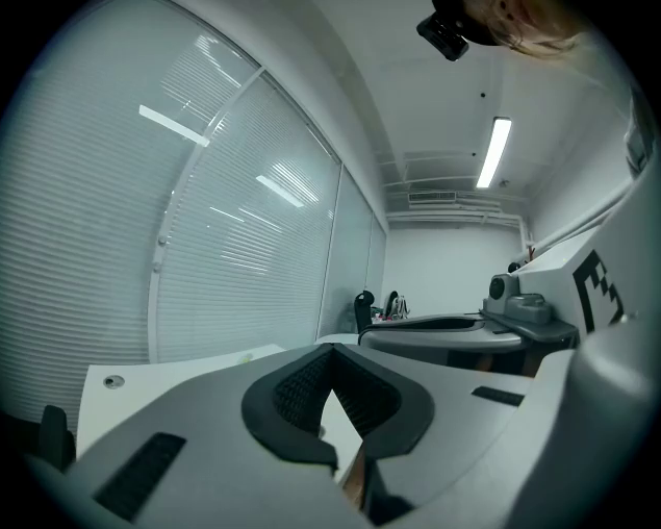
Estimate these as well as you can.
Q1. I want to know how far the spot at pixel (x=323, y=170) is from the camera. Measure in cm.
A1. The camera is separated from the spot at pixel (x=323, y=170) by 123.0 cm.

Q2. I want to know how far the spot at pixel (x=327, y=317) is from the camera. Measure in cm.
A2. The camera is separated from the spot at pixel (x=327, y=317) by 139.9 cm.

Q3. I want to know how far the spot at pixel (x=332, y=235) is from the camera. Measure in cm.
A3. The camera is separated from the spot at pixel (x=332, y=235) by 139.5 cm.

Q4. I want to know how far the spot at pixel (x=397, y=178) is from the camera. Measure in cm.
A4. The camera is separated from the spot at pixel (x=397, y=178) by 280.0 cm.

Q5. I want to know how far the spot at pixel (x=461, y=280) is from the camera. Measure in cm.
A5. The camera is separated from the spot at pixel (x=461, y=280) by 256.0 cm.

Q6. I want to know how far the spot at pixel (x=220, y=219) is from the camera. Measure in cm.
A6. The camera is separated from the spot at pixel (x=220, y=219) by 61.0 cm.

